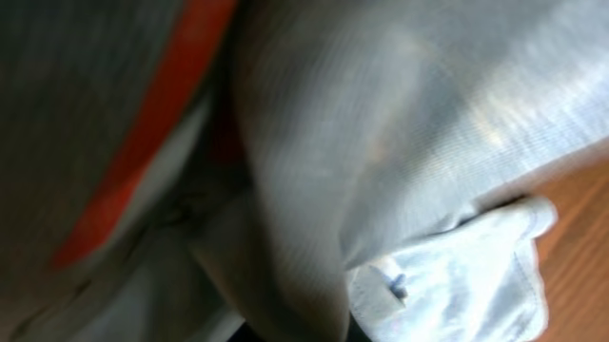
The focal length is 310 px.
For this image, determine the depth of point (45, 219). Report lengths in millimetres. Answer: 120 millimetres
Which would the camera see as farther away: point (170, 251) or point (35, 199)? Answer: point (170, 251)
I'm trying to tell which is farther from the camera, point (559, 294) or point (393, 186). Answer: point (559, 294)
Give me the range from the camera to point (364, 294). Report lengths in millimetres. Answer: 166 millimetres
